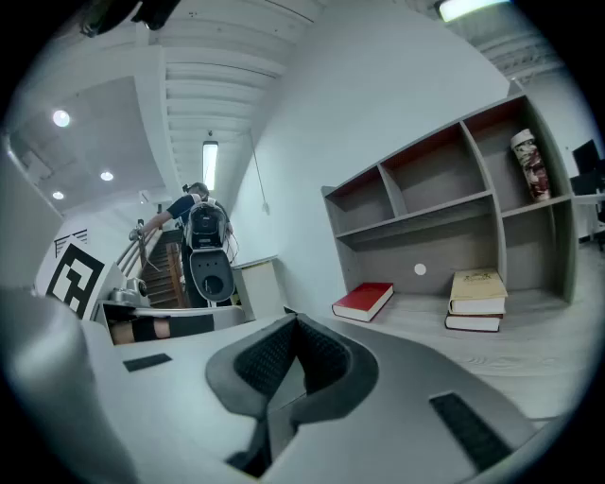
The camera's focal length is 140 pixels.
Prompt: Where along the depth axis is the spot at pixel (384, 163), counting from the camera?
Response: It's about 42.5 centimetres away.

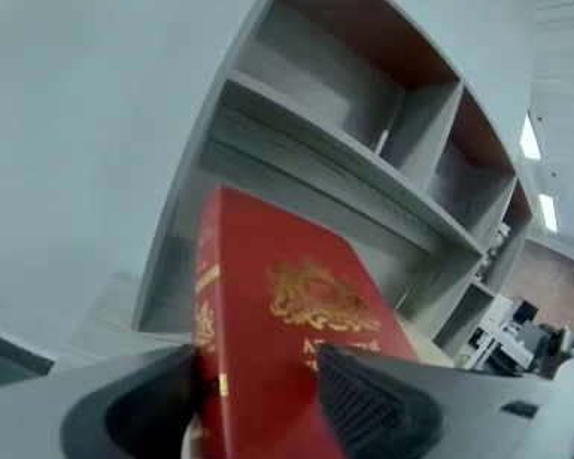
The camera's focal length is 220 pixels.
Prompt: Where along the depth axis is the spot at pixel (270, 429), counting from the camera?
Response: It's about 7.0 centimetres away.

